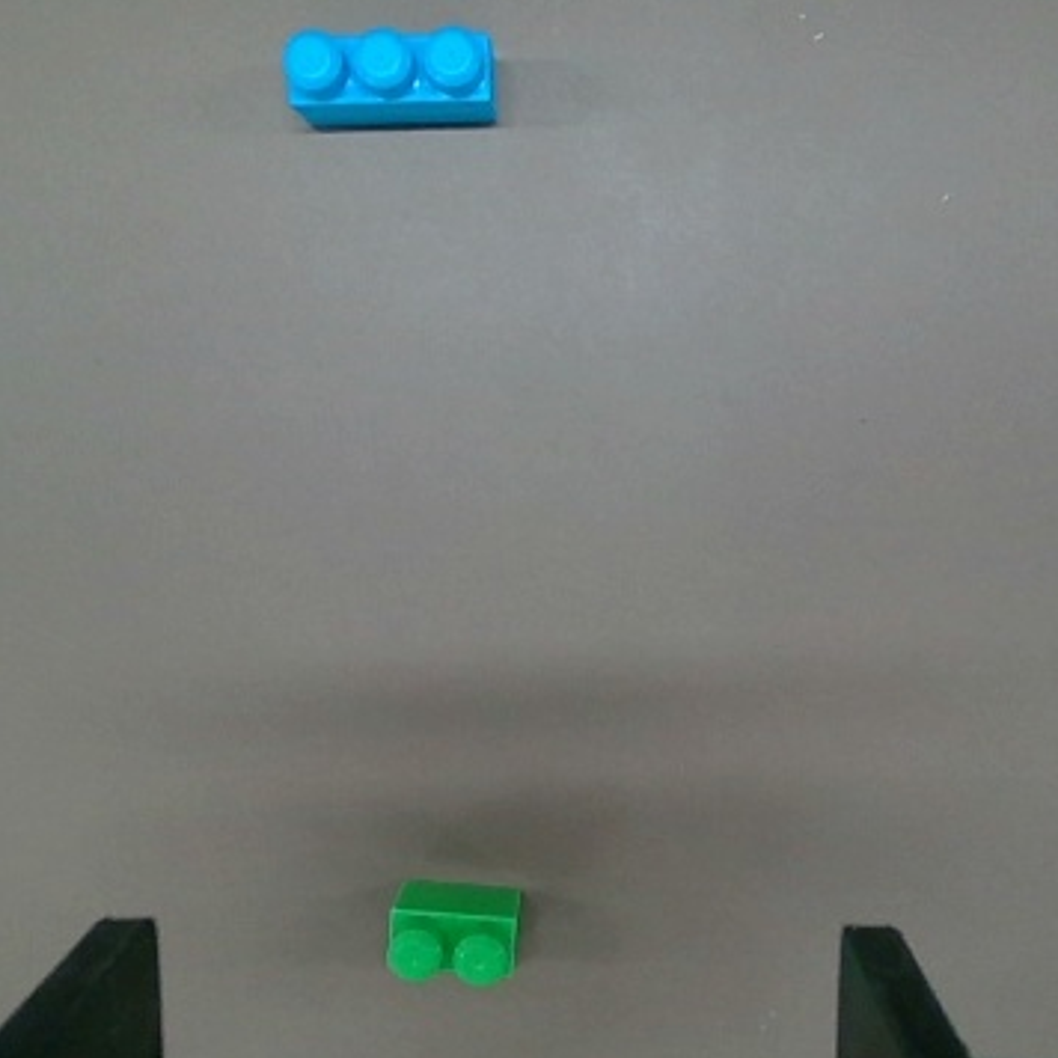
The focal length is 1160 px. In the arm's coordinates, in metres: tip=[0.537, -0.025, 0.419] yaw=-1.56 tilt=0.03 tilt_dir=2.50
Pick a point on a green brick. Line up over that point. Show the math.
Green brick: pixel (459, 931)
Where the gripper would land: (574, 540)
Error right in the image ≈ -0.060 m
Error up in the image ≈ -0.187 m
Image right, in the arm's axes = (cos(yaw), sin(yaw)) = (cos(-1.56), sin(-1.56)) = (0.011, -1.000)
Image up, in the arm's axes = (-sin(yaw), cos(yaw)) = (1.000, 0.011)
Move = error right · image right + error up · image up = -0.060 · (0.011, -1.000) + (-0.187) · (1.000, 0.011) = (-0.188, 0.058) m
Target = tip + move = (0.537, -0.025) + (-0.188, 0.058) = (0.349, 0.033) m
Length of the move = √((-0.188)² + 0.058²) = 0.197 m
Already lined up (within 0.02 m)? 0.197 ≥ 0.02, so no
